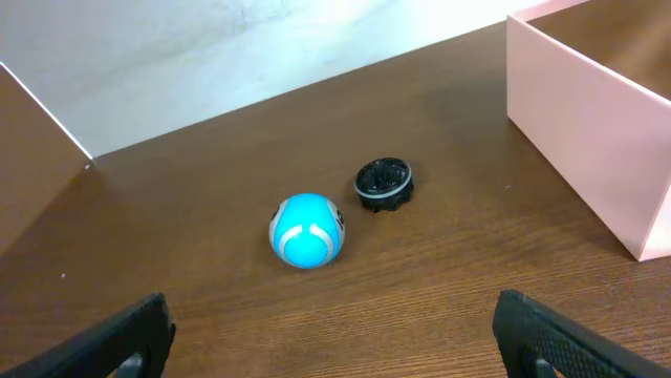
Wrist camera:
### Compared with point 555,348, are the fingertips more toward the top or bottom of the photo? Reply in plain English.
The fingertips are closer to the top edge than point 555,348.

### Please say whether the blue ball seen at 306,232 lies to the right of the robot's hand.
no

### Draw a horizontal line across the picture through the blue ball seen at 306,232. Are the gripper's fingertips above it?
No.

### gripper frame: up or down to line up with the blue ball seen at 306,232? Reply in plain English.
To aim directly at the blue ball seen at 306,232, the end effector must shift, in its own frame, down.

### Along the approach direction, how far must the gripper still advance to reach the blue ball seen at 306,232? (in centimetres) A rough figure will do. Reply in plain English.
In the gripper's forward direction, the gap from the tips to the blue ball seen at 306,232 measures 14 centimetres.

